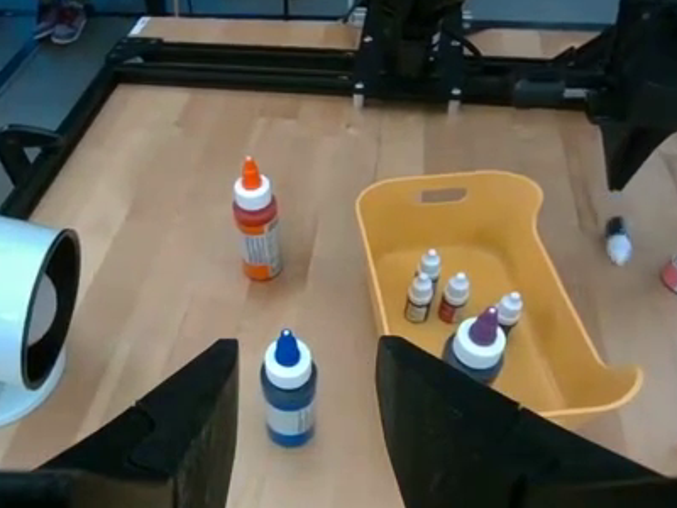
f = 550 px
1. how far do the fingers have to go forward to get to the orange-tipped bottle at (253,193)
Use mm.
309 mm from the fingertips.
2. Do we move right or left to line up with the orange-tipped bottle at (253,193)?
left
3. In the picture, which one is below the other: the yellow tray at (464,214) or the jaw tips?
In the picture, the jaw tips are below the yellow tray at (464,214).
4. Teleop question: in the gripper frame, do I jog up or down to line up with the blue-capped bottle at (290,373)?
For pointing at the blue-capped bottle at (290,373), the required vertical shift in the gripper's own frame is down.
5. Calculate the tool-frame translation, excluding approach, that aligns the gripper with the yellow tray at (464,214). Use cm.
The sideways and vertical offset from the gripper's axis to the yellow tray at (464,214) is 15.5 cm right and 5.8 cm down.
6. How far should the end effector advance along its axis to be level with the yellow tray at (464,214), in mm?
About 348 mm along the axis.
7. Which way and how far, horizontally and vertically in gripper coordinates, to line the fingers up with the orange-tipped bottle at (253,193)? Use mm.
Aligning the claw with the orange-tipped bottle at (253,193) in the gripper's frame takes 20 mm left and 33 mm down.
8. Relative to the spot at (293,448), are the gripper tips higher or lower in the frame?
The gripper tips are higher in the frame.
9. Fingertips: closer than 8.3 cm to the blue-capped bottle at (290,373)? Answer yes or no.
No.
